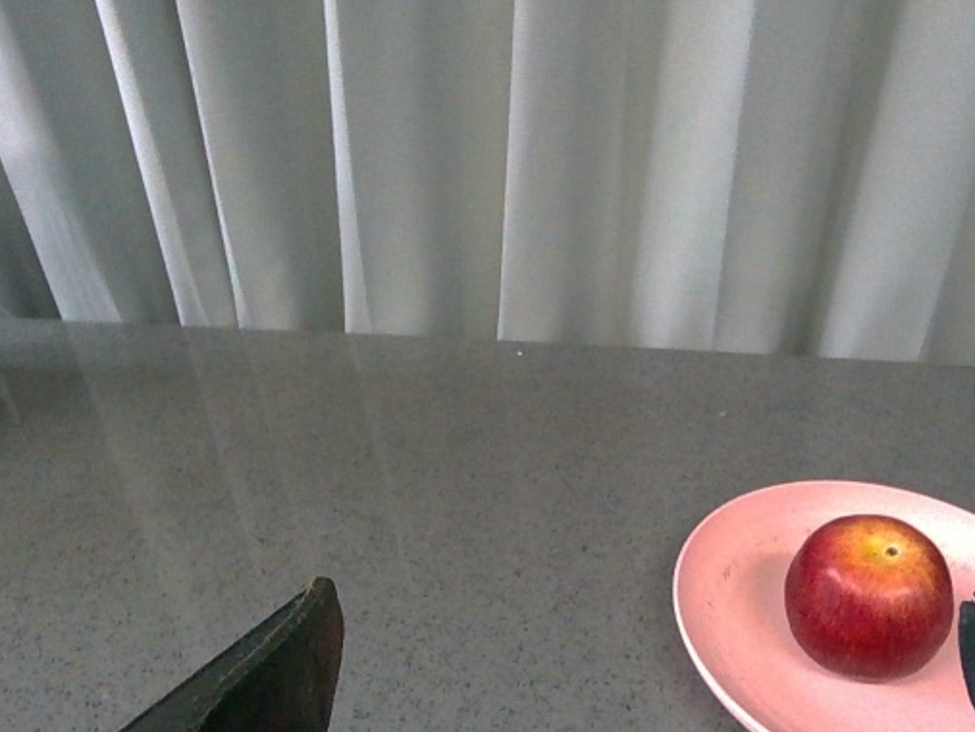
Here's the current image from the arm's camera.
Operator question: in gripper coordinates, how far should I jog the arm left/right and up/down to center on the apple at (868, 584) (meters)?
right by 0.13 metres / down by 0.16 metres
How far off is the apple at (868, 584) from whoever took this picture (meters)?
roughly 0.36 metres
